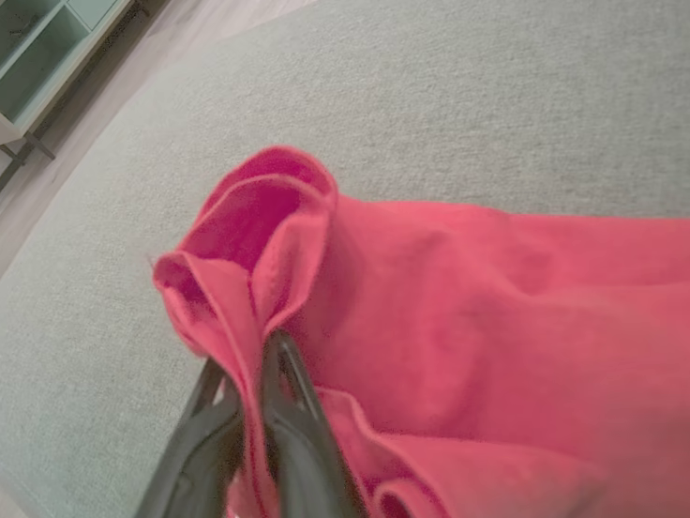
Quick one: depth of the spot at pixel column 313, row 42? 362 millimetres
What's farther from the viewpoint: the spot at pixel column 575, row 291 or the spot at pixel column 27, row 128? the spot at pixel column 27, row 128
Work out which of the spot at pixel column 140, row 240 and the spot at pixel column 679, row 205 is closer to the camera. the spot at pixel column 679, row 205
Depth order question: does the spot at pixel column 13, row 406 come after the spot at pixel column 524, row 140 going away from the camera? yes
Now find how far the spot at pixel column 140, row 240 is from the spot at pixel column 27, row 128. 1845 millimetres
